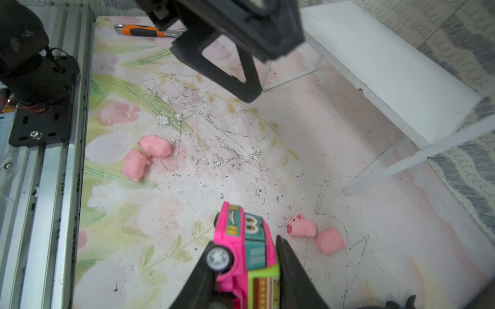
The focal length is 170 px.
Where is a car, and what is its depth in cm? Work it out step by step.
Location: (241, 255)
Opposite edges: (204, 255), (276, 255)
Size in pixels = 276 − 204 = 72 px
Real size ≈ 3.1 cm
Distance = focal length × real size ÷ size in pixels = 170 × 3.1 ÷ 72 = 7.3 cm
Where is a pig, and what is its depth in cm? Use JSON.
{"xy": [136, 161], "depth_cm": 26.9}
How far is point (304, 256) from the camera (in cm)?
27.6
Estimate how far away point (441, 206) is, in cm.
37.1
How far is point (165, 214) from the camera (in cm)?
26.8
